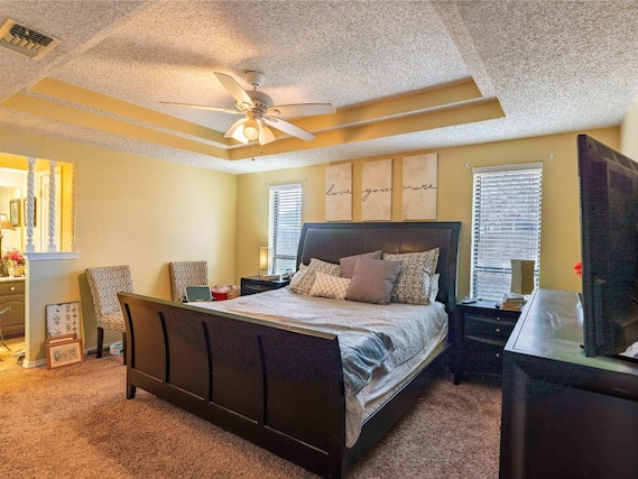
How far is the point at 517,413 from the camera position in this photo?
97 cm

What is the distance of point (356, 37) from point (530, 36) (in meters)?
1.03

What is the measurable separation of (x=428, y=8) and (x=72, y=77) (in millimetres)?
2917

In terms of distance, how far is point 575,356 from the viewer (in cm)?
95

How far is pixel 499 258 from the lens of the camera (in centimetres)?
355

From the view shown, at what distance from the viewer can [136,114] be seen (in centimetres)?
361

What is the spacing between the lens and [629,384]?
84cm

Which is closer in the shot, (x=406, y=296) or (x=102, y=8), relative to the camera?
(x=102, y=8)

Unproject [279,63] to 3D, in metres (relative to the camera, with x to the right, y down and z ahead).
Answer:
(-0.29, -1.32, 2.60)

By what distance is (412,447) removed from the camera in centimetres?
224

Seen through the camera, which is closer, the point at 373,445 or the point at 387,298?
the point at 373,445

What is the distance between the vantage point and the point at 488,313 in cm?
311

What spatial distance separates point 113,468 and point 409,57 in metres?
3.26

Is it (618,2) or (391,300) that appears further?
(391,300)

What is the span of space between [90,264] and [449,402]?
13.6 ft

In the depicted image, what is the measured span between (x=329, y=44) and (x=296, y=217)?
9.83ft

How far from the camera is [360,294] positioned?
135 inches

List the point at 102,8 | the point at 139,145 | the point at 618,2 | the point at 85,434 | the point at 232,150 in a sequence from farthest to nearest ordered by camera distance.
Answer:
the point at 232,150 → the point at 139,145 → the point at 85,434 → the point at 102,8 → the point at 618,2

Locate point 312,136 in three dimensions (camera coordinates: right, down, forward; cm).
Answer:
(-6, -98, 328)

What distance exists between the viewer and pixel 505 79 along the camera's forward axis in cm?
214

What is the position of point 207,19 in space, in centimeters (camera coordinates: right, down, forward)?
(-66, -132, 209)

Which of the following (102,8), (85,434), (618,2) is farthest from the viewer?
(85,434)

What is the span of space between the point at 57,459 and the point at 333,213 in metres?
3.50
